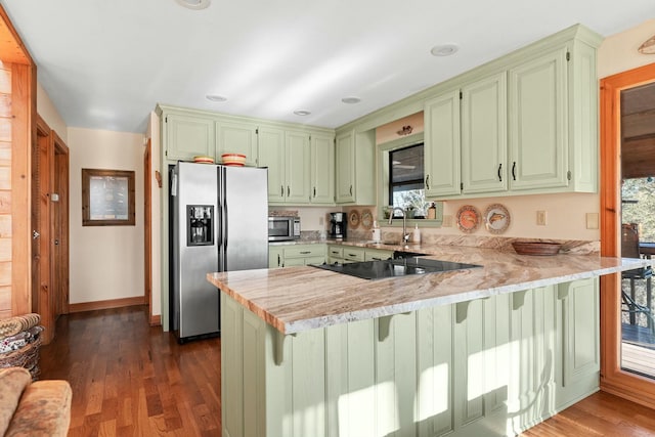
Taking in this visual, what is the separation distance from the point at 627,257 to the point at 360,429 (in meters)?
2.15

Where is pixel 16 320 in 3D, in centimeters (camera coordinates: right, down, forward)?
(-203, 67, 234)

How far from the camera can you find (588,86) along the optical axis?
2416 millimetres

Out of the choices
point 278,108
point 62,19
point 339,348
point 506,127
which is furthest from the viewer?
point 278,108

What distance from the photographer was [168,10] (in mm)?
2068

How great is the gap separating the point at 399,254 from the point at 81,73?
3.07 meters

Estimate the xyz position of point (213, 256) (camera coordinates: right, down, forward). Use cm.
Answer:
(-115, 38, 361)

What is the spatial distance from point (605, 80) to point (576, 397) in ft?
6.91

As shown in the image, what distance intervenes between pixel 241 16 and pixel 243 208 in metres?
2.01

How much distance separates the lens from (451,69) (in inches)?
113

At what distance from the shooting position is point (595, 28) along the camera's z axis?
2283 millimetres

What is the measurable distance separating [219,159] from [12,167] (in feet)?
6.04

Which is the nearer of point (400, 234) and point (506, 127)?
point (506, 127)

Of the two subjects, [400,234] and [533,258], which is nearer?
[533,258]

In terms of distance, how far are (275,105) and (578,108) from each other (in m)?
2.68

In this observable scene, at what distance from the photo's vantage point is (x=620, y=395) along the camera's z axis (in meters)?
2.36

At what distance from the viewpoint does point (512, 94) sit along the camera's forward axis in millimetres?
2635

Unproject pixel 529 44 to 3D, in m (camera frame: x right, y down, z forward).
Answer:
(1.39, -1.20, 2.46)

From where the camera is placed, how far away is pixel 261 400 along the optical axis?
1.28m

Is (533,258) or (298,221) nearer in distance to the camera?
(533,258)

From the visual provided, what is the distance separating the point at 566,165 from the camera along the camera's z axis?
91.1 inches

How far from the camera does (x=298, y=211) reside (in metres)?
4.96

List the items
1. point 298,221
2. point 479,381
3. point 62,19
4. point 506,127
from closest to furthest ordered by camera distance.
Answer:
point 479,381 → point 62,19 → point 506,127 → point 298,221
